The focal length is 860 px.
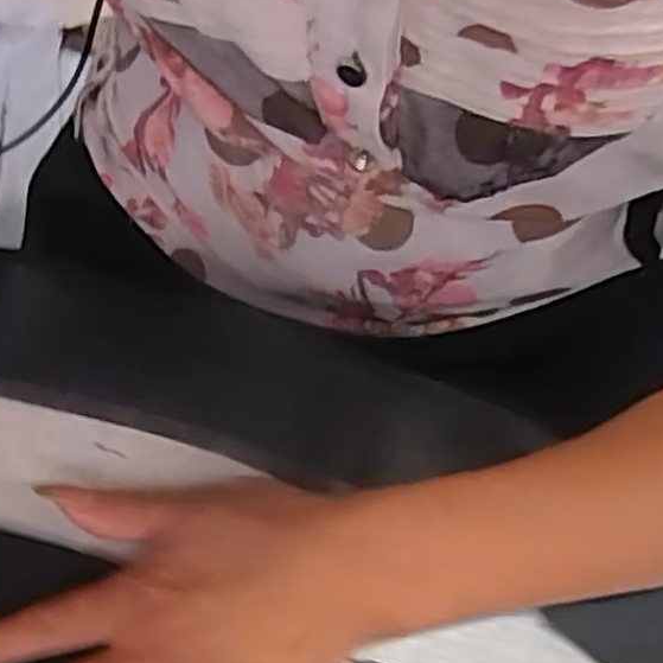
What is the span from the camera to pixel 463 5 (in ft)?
0.829

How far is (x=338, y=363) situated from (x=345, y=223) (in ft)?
0.232

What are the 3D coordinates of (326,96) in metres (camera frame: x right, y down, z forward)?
(-0.004, -0.078, 0.303)

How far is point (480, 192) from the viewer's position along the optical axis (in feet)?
1.067

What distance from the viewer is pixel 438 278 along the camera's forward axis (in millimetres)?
407

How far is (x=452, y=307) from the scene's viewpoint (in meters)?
0.430

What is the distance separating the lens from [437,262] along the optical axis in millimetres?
397

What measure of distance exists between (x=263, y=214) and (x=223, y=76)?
0.273 ft

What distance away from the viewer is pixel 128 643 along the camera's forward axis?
0.282m

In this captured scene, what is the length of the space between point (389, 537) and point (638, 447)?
8.2 centimetres

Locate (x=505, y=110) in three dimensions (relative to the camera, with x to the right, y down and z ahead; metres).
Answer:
(0.050, -0.065, 0.278)

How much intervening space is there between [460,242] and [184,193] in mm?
139

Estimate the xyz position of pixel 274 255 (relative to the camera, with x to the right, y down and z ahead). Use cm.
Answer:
(-2.9, -3.5, 41.4)

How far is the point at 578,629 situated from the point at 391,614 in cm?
8.4

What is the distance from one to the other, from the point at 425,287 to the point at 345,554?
0.527 ft

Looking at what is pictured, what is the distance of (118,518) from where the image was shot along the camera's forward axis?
11.96 inches

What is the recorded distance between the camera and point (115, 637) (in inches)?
11.09

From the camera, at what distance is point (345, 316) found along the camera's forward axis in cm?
45.9
